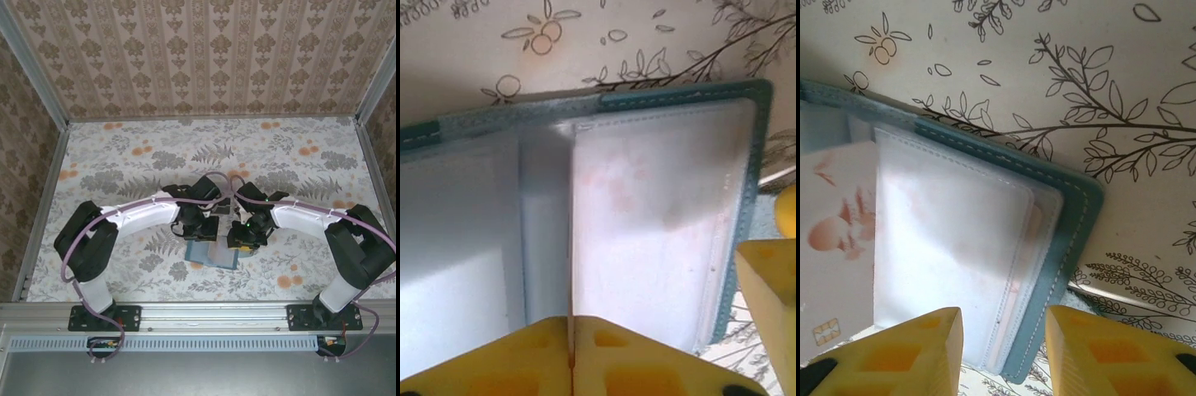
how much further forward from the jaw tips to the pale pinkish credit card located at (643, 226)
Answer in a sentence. The along-axis distance from the fingertips to the pale pinkish credit card located at (643, 226) works out to 0.048 m.
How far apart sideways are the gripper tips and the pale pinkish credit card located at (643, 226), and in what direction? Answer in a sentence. I need to move sideways to line up with the pale pinkish credit card located at (643, 226), and the move is 0.022 m to the right.
